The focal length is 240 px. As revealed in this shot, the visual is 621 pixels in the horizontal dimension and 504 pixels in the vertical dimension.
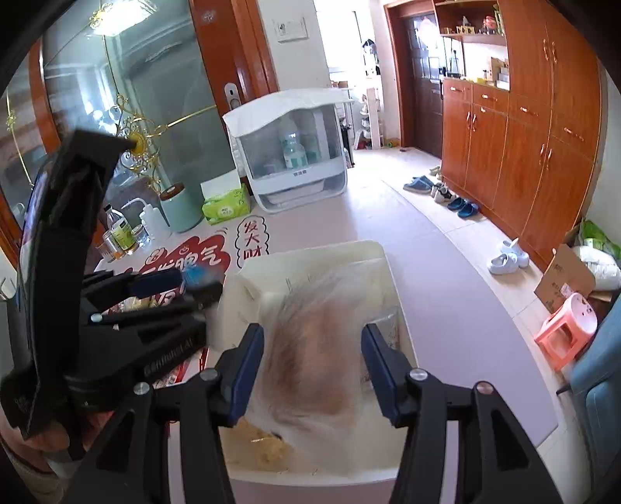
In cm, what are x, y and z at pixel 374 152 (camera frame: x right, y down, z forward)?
(80.2, -145.7, 269.6)

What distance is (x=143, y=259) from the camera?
607mm

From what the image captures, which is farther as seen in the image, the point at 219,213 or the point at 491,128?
the point at 491,128

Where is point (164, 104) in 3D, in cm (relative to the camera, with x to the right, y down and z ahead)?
(-43.8, -48.7, 48.3)

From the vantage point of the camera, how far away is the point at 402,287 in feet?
1.25

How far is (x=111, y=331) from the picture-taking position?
8.0 centimetres

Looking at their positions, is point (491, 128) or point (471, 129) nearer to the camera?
point (491, 128)

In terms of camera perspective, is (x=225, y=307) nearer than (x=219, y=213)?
Yes

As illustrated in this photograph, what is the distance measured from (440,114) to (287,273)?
2.81 meters

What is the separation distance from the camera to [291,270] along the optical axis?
0.38 metres

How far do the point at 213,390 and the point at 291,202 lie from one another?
1.894 feet

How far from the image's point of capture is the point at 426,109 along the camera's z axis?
7.088 ft

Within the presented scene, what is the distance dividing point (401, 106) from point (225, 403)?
3.30m

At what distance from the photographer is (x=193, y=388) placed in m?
0.07

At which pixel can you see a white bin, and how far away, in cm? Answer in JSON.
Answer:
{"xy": [373, 252], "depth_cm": 35.5}

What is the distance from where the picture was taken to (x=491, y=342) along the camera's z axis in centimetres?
27.3

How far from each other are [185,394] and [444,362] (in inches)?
12.81

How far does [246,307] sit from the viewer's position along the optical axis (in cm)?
38.3
